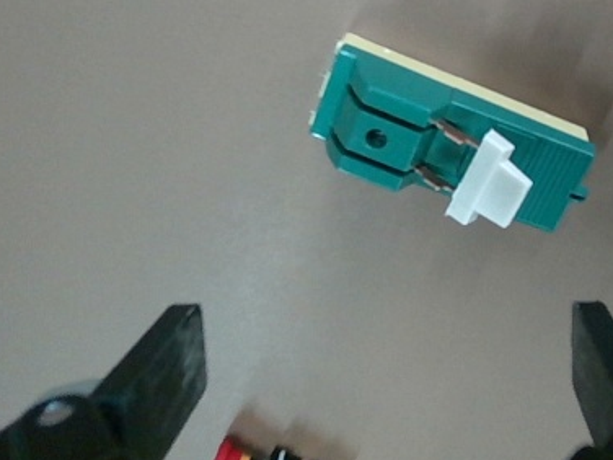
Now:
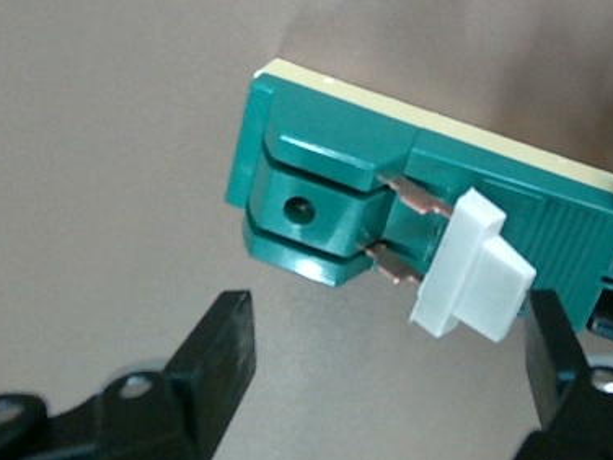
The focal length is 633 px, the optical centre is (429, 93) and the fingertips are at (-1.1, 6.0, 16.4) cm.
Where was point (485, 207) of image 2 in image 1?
[501, 141]
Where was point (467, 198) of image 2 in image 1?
[489, 134]
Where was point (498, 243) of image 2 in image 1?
[508, 165]
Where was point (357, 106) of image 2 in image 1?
[410, 70]
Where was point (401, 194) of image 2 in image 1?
[444, 131]
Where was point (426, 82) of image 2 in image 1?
[456, 56]
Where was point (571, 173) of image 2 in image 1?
[553, 124]
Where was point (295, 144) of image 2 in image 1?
[379, 93]
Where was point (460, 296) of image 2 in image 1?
[481, 198]
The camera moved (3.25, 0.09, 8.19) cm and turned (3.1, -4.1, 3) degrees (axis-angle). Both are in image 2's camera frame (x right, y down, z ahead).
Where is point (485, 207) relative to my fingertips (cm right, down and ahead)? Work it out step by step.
In image 1: (501, 141)
Lens distortion: small
Corrected for the turn = (501, 141) rotated by (-3.1, 4.1, -3) degrees = (551, 171)
Disparity in x = 551 - 485 = 66 px
Pixels from centre = 551 - 429 = 122 px
Depth = (focal length × move right - pixels from centre × move ahead) / disparity = (633 × 3.25 - 122 × 8.19) / 66 = (2057.25 - 999.18) / 66 = 1058.07 / 66 = 16.0 cm
Right of the camera = (x - centre x) × depth / focal length = (485 - 429) × 16.0 / 633 = 1.4 cm
Down from the camera = (y - centre y) × depth / focal length = (207 - 93) × 16.0 / 633 = 2.9 cm
Offset = (right, down, depth) - fingertips = (1.4, 2.9, 16.0) - (-1.1, 6.0, 16.4) = (2.5, -3.1, -0.4) cm
If I closed now, would that point be between the fingertips? no
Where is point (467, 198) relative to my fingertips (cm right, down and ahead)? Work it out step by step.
In image 1: (489, 134)
Lens distortion: small
Corrected for the turn = (489, 134) rotated by (-3.1, 4.1, -3) degrees = (539, 165)
Disparity in x = 539 - 467 = 72 px
Pixels from centre = 539 - 429 = 110 px
Depth = (focal length × move right - pixels from centre × move ahead) / disparity = (633 × 3.25 - 110 × 8.19) / 72 = (2057.25 - 900.9) / 72 = 1156.35 / 72 = 16.1 cm
Right of the camera = (x - centre x) × depth / focal length = (467 - 429) × 16.1 / 633 = 1.0 cm
Down from the camera = (y - centre y) × depth / focal length = (198 - 93) × 16.1 / 633 = 2.7 cm
Offset = (right, down, depth) - fingertips = (1.0, 2.7, 16.1) - (-1.1, 6.0, 16.4) = (2.1, -3.3, -0.3) cm
If I closed now, would that point be between the fingertips? no
